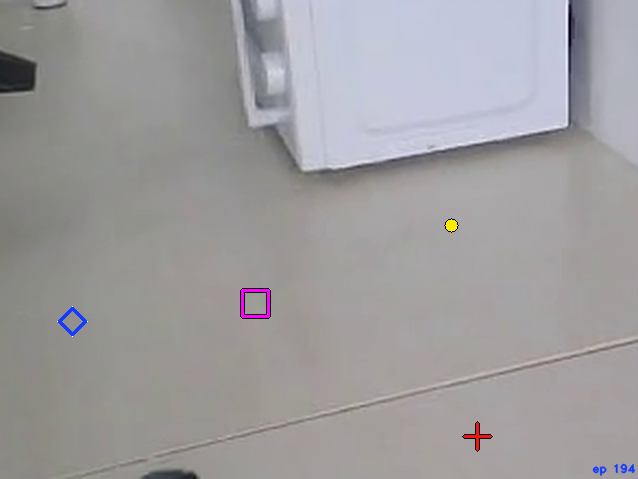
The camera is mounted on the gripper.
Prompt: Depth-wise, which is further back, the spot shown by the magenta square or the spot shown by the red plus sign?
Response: The spot shown by the magenta square

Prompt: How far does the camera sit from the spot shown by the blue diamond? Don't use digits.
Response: Ninety-two centimetres

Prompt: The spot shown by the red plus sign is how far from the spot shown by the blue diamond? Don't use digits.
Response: Thirty-eight centimetres

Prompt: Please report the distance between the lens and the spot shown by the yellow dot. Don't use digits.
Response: One hundred centimetres

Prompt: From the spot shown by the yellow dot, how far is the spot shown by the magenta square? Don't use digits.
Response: Twenty-one centimetres

